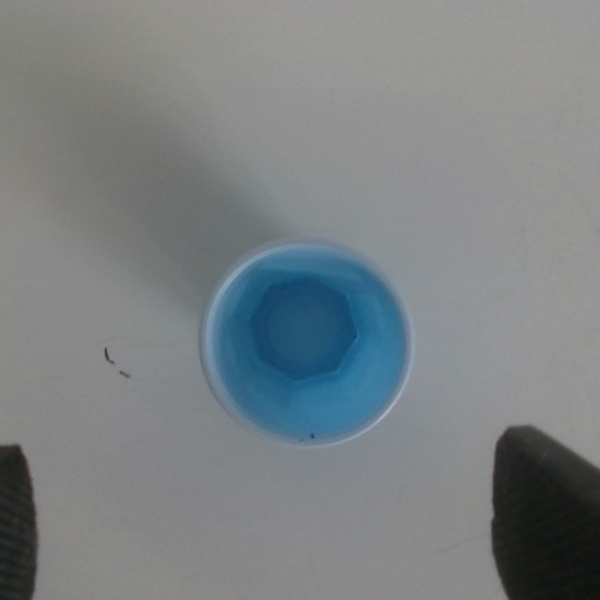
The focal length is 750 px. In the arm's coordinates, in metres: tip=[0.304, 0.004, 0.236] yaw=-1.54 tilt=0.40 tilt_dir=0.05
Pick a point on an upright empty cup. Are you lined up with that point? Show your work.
Upright empty cup: pixel (305, 344)
Spot straight below the gripper: (264, 387)
Gap right in the image ≈ 0.020 m
Gap up in the image ≈ 0.018 m
Image right, in the arm's axes = (cos(yaw), sin(yaw)) = (cos(-1.54), sin(-1.54)) = (0.031, -1.000)
Image up, in the arm's axes = (-sin(yaw), cos(yaw)) = (1.000, 0.031)
Move = gap right · image right + gap up · image up = 0.020 · (0.031, -1.000) + 0.018 · (1.000, 0.031) = (0.019, -0.019) m
New position = tip + move = (0.304, 0.004) + (0.019, -0.019) = (0.323, -0.015) m
Distance to move = √(0.019² + (-0.019)²) = 0.027 m
Lined up (within 0.02 m)? 0.027 ≥ 0.02, so no
